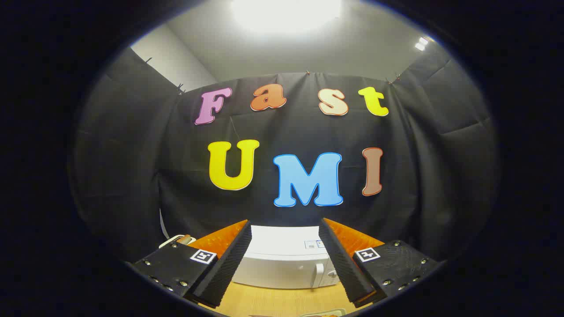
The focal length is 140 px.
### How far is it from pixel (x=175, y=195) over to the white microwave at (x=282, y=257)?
It comes to 0.788 metres.

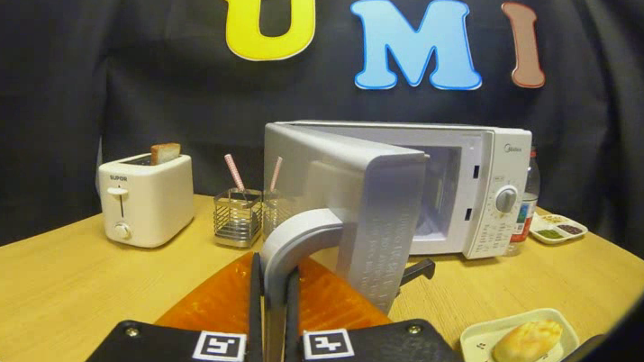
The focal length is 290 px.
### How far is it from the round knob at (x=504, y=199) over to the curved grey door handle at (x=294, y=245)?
It comes to 0.376 metres.

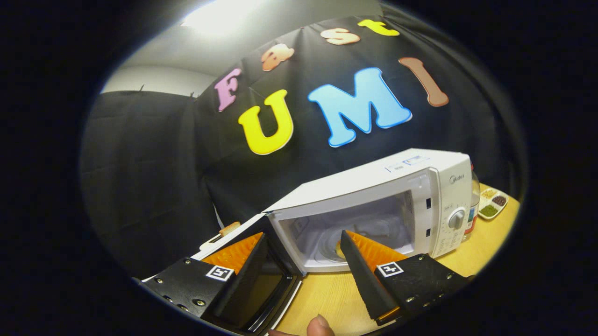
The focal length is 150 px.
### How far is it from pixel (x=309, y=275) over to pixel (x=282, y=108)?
It comes to 0.723 metres.

